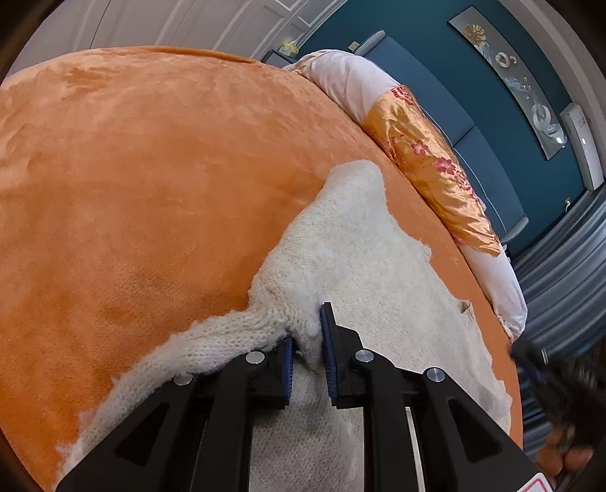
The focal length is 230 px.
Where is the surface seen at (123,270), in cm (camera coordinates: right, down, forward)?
(-7.2, 0.7, 7.2)

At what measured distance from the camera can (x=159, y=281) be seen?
82 mm

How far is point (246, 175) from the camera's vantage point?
0.517 feet

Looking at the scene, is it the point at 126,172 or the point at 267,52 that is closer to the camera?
the point at 126,172

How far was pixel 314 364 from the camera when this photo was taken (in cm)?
9.9

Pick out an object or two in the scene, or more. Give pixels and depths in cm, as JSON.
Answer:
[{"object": "orange floral pillow", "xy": [428, 159], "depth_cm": 68.2}, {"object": "orange blanket", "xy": [151, 170], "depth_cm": 10.3}, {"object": "sleeve", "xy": [181, 352], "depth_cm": 6.7}, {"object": "cream knitted sweater", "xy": [363, 260], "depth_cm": 17.9}, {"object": "teal headboard", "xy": [435, 94], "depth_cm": 115.3}]

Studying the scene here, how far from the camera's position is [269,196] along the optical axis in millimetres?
161

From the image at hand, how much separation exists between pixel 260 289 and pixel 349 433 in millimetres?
88

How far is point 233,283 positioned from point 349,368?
2.53 inches

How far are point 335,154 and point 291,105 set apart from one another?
12.3cm

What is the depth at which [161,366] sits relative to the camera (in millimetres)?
61

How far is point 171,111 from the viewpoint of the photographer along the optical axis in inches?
5.41

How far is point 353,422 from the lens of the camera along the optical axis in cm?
9.8

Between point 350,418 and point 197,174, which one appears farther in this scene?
point 197,174

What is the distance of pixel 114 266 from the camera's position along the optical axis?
70mm

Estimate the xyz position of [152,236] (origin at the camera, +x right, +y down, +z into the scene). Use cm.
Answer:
(-6.8, -0.7, 8.8)

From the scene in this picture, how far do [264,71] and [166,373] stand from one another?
531 millimetres

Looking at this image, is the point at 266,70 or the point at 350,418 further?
the point at 266,70
